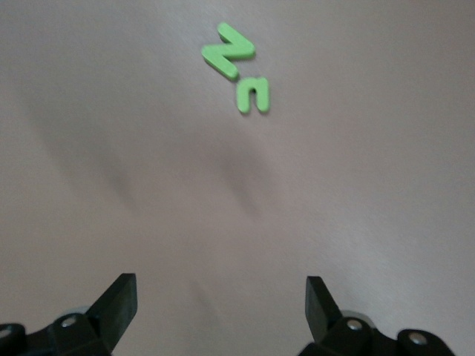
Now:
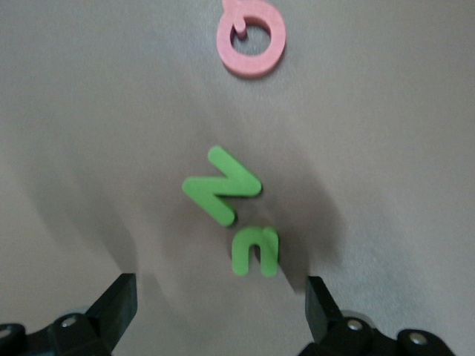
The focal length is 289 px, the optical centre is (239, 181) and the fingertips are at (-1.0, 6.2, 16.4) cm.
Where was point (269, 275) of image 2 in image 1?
[264, 108]
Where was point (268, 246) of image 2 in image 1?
[262, 88]
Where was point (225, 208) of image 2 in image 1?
[231, 64]
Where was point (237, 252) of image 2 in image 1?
[240, 94]
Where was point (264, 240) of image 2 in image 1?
[259, 84]
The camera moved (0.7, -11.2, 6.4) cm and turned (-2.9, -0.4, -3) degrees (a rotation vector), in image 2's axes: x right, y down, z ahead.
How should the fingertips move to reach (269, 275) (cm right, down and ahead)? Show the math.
In image 1: (264, 108)
Lens distortion: small
With the camera's turn undone = (264, 108) rotated by (2.9, 0.4, 3) degrees = (271, 94)
Shift in y = 94 − 275 = -181 px
Pixels from centre = 94 − 181 = -87 px
Depth = (focal length × move down − pixels from centre × move ahead) ÷ shift = (289 × (-11.2) − (-87) × 6.4) ÷ (-181) = (-3236.8 − (-556.8)) ÷ (-181) = -2680 ÷ (-181) = 14.8 cm
Right of the camera = (x − centre x) × depth ÷ focal length = (269 − 239) × 14.8 ÷ 289 = 1.5 cm
Down from the camera = (y − centre y) × depth ÷ focal length = (275 − 181) × 14.8 ÷ 289 = 4.8 cm
From the fingertips = (right, down, depth) − fingertips = (1.5, 4.8, 14.8) − (-1.0, 6.2, 16.4) = (2.5, -1.4, -1.6) cm
If I closed now, would that point be between the fingertips? maybe
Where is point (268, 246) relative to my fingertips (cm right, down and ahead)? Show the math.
In image 1: (262, 88)
Lens distortion: small
With the camera's turn undone = (262, 88) rotated by (2.9, 0.4, 3) degrees = (270, 73)
Shift in y = 73 − 246 = -173 px
Pixels from centre = 73 − 181 = -108 px
Depth = (focal length × move down − pixels from centre × move ahead) ÷ shift = (289 × (-11.2) − (-108) × 6.4) ÷ (-173) = (-3236.8 − (-691.2)) ÷ (-173) = -2545.6 ÷ (-173) = 14.7 cm
Right of the camera = (x − centre x) × depth ÷ focal length = (268 − 239) × 14.7 ÷ 289 = 1.5 cm
Down from the camera = (y − centre y) × depth ÷ focal length = (246 − 181) × 14.7 ÷ 289 = 3.3 cm
From the fingertips = (right, down, depth) − fingertips = (1.5, 3.3, 14.7) − (-1.0, 6.2, 16.4) = (2.5, -2.9, -1.7) cm
If I closed now, would that point be between the fingertips? no
